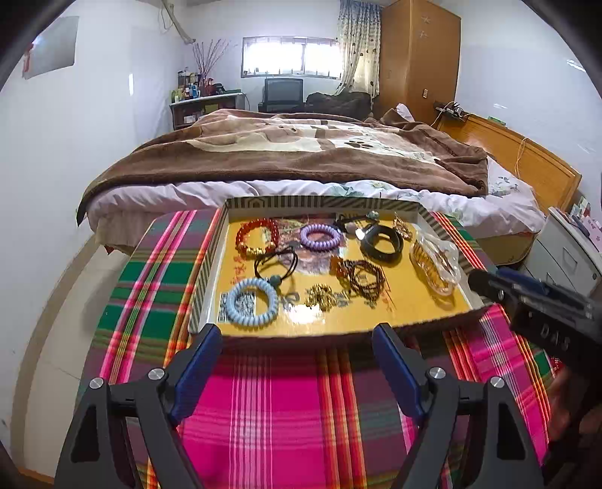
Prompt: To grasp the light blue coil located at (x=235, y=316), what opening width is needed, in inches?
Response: Best guess: 2.1 inches.

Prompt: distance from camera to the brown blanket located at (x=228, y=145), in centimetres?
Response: 74.7 centimetres from the camera.

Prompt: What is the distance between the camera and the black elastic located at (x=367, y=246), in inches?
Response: Close to 11.3 inches.

